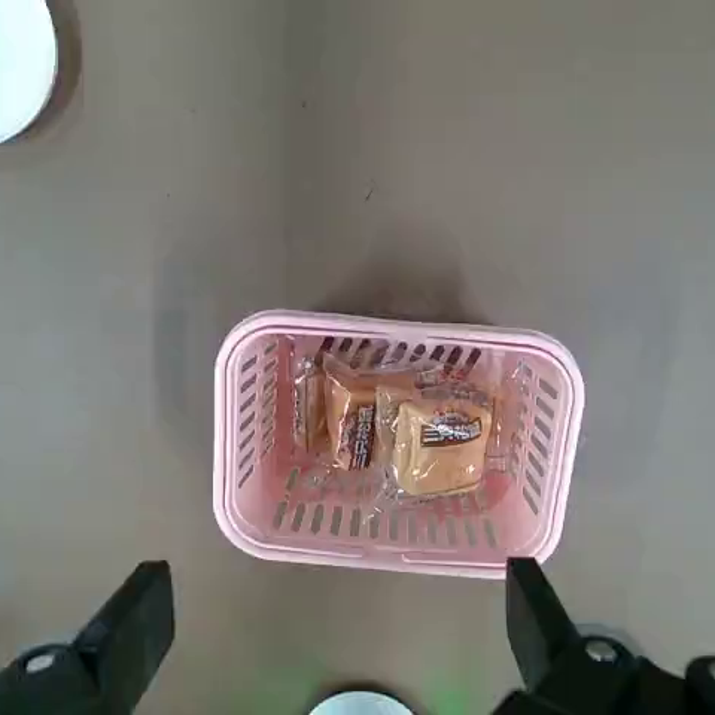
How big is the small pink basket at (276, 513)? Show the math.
Actual size ≈ 26.9 cm
Opposite edges: (214, 430), (572, 459)
Size in pixels = √((572 − 214)² + (459 − 430)²) = 359 px
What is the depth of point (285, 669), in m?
0.662
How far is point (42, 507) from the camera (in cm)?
62.7
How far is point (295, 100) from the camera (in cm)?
52.5
